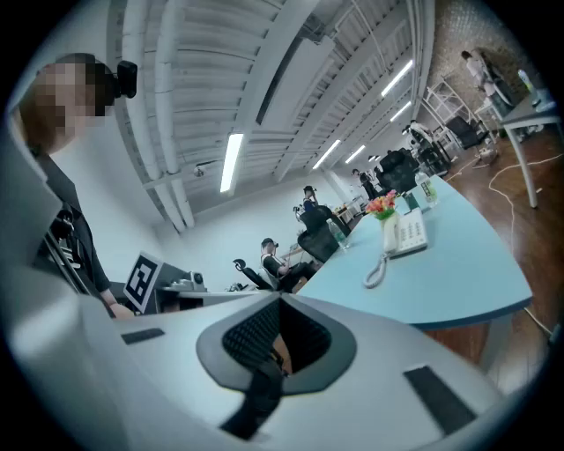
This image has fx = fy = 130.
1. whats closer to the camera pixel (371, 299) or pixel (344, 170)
Pixel (371, 299)
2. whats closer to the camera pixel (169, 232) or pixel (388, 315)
Pixel (388, 315)
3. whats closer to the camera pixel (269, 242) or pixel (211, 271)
Pixel (269, 242)
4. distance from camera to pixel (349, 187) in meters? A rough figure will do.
4.5m
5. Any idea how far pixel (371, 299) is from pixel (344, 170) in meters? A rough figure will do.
5.3m
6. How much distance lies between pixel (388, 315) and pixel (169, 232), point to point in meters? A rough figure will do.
3.4m
